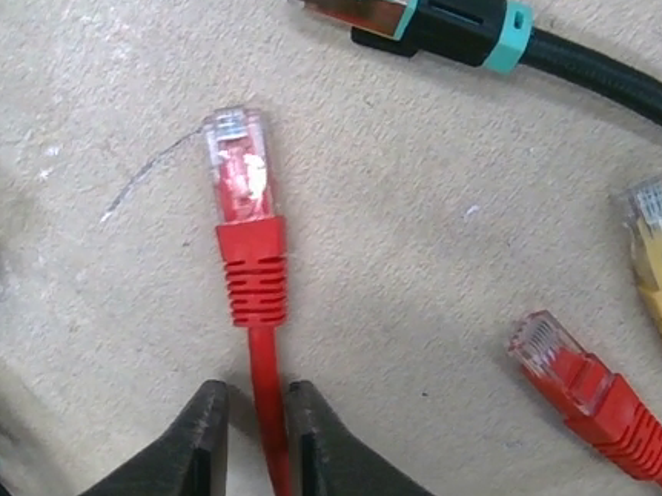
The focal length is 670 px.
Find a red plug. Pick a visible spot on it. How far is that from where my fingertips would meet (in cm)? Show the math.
Where the fingertips would meet: pixel (255, 442), depth ≈ 14.8 cm
Red plug: pixel (598, 403), depth ≈ 13.8 cm
Forward = object depth - fingertip depth = 13.8 - 14.8 = -1.0 cm
Right of the fingertips ≈ 7.1 cm
Down from the fingertips ≈ -1.0 cm
Straight-line distance = √(forward² + right² + down²) = √((-1.0)² + 7.1² + (-1.0)²) = 7.2 cm
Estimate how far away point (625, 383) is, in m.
0.140
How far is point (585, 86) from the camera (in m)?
0.123
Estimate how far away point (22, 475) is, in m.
0.165
